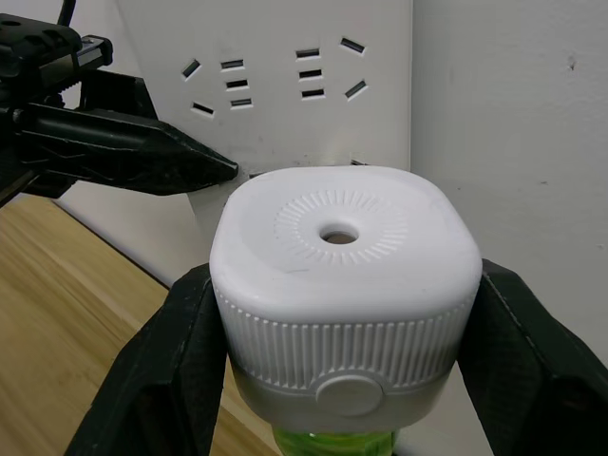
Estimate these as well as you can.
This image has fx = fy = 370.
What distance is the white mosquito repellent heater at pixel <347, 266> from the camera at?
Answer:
Close to 7.1cm.
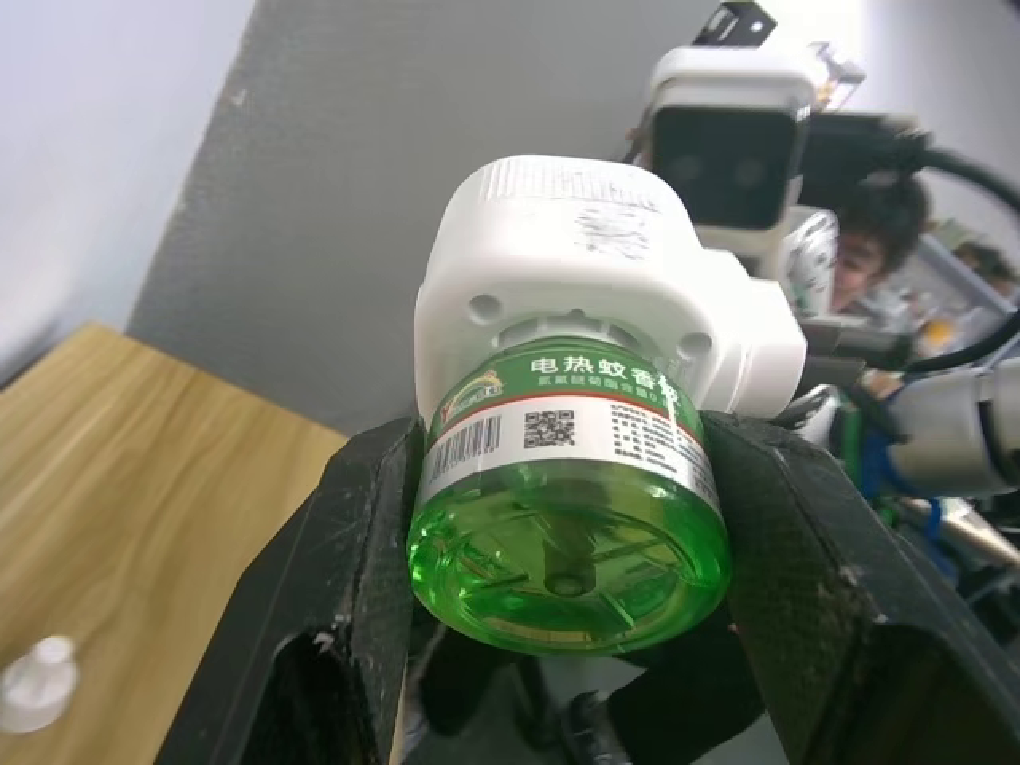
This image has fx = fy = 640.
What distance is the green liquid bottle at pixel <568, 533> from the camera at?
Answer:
Close to 7.7cm.
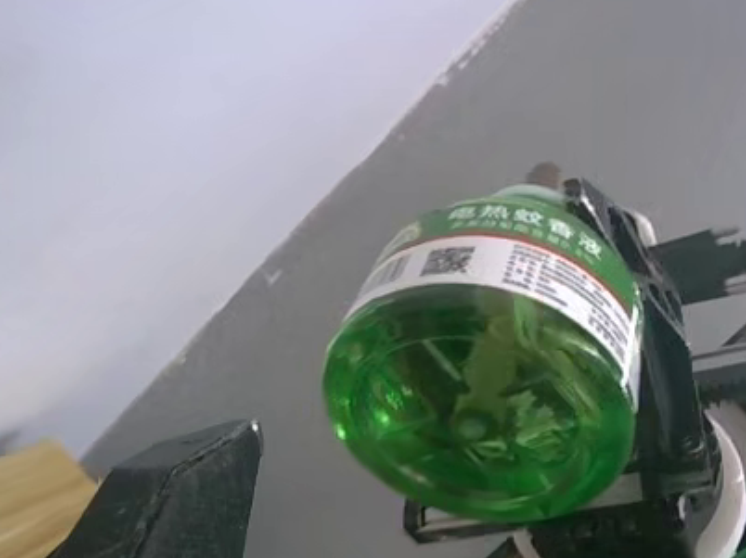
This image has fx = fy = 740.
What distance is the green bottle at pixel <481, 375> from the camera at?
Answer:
Close to 12.4cm.
